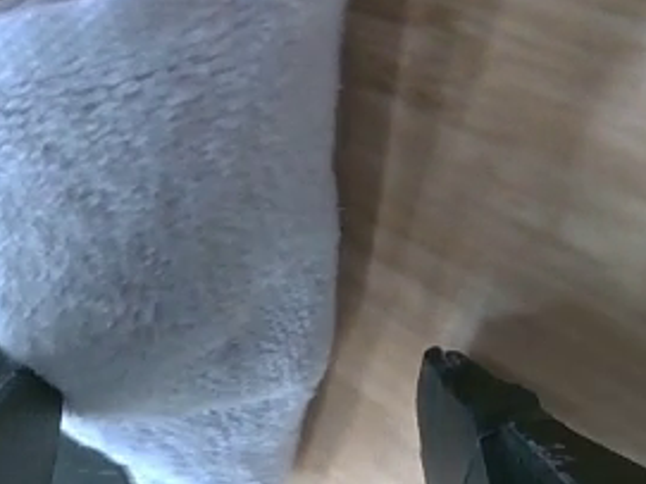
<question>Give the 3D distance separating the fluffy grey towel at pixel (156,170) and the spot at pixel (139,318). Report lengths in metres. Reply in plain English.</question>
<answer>The segment joining the fluffy grey towel at pixel (156,170) and the spot at pixel (139,318) has a length of 0.023 m.</answer>
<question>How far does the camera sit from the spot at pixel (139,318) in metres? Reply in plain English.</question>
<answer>The distance between the lens and the spot at pixel (139,318) is 0.135 m.</answer>
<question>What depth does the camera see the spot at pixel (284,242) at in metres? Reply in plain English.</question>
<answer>Seen from the camera, the spot at pixel (284,242) lies at a depth of 0.144 m.</answer>
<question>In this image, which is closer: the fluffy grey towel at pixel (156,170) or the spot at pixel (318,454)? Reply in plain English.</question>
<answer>Checking the fluffy grey towel at pixel (156,170) against the spot at pixel (318,454), the one with less depth is the fluffy grey towel at pixel (156,170).</answer>
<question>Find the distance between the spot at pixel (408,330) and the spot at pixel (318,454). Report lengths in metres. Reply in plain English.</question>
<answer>distance from the spot at pixel (408,330) to the spot at pixel (318,454) is roughly 0.042 m</answer>
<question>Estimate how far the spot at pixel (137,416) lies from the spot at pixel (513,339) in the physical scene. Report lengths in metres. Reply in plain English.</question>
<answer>The estimated distance from the spot at pixel (137,416) to the spot at pixel (513,339) is 0.061 m.</answer>
